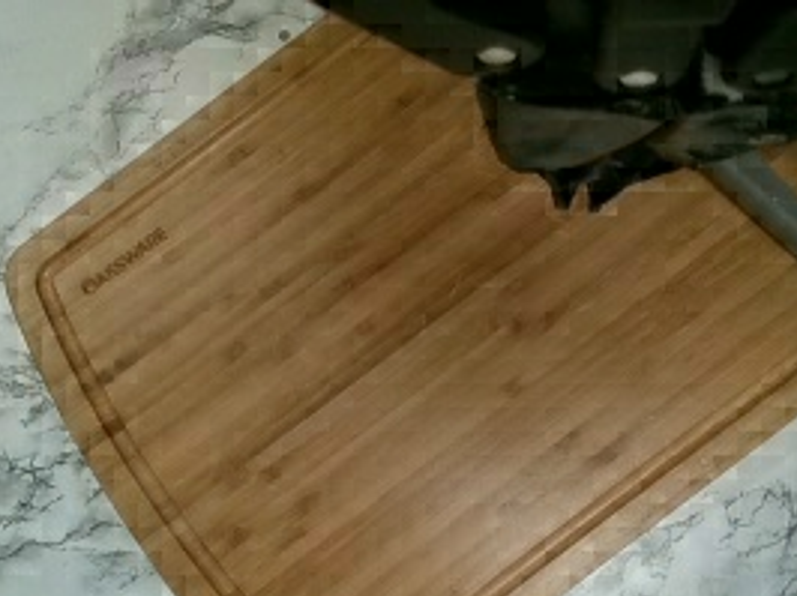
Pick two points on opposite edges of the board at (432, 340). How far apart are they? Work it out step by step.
Actual span ≈ 29.9 cm
Edge pixels: (236, 84), (602, 562)
Span in the image = √((602 - 236)² + (562 - 84)²) = 602 px
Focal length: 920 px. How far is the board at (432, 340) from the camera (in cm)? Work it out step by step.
Depth = focal length × actual span / span in the image = 920 × 29.9 / 602 = 45.7 cm
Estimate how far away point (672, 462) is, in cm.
42.2
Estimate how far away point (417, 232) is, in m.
0.45
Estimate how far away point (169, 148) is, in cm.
47.5
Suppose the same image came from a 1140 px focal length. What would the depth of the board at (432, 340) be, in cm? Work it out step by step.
Depth = focal length × actual span / span in the image = 1140 × 29.9 / 602 = 56.6 cm
